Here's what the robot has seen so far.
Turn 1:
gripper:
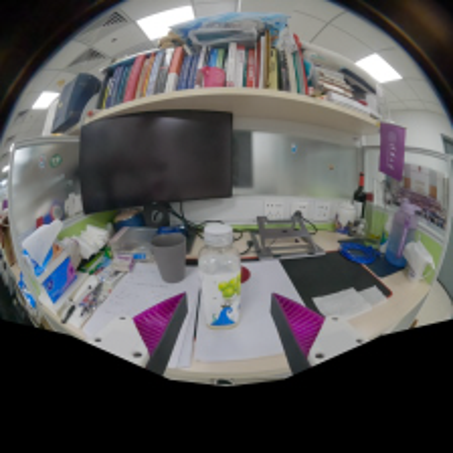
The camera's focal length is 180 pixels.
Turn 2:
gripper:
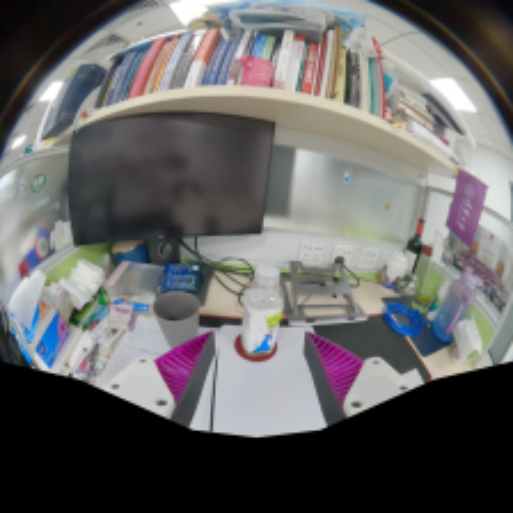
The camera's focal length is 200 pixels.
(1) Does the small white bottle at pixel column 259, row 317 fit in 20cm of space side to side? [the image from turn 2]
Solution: yep
